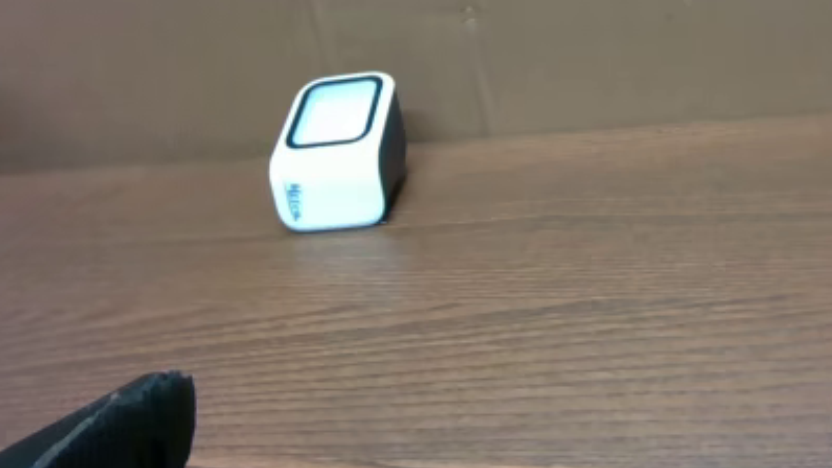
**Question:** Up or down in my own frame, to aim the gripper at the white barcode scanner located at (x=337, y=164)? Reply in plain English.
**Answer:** For pointing at the white barcode scanner located at (x=337, y=164), the required vertical shift in the end effector's frame is down.

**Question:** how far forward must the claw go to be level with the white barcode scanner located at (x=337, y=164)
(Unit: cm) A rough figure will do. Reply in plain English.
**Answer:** Moving straight along its axis, the tool tip reaches the level of the white barcode scanner located at (x=337, y=164) after 39 cm.

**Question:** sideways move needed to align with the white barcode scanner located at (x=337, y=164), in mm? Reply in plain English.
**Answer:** Compared with the fingertips, the white barcode scanner located at (x=337, y=164) sits off to the side by 139 mm to the left.

